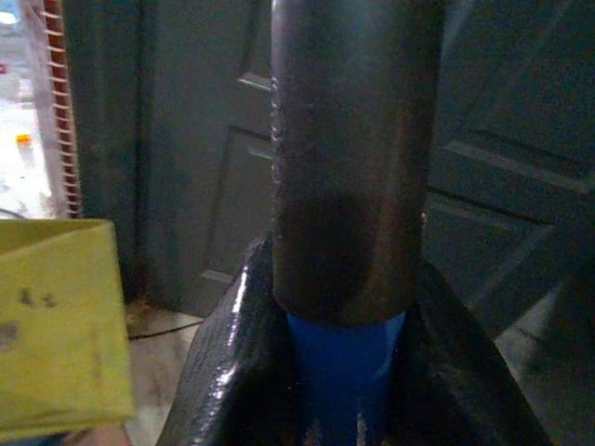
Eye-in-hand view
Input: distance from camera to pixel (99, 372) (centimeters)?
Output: 55.4
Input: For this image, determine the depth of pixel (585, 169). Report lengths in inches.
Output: 23.3
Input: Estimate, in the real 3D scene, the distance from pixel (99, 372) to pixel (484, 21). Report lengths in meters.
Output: 0.713
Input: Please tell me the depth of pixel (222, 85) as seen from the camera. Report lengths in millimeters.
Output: 544
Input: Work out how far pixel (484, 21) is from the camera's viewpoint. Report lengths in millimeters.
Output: 472
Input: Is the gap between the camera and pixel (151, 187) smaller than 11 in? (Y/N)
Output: N
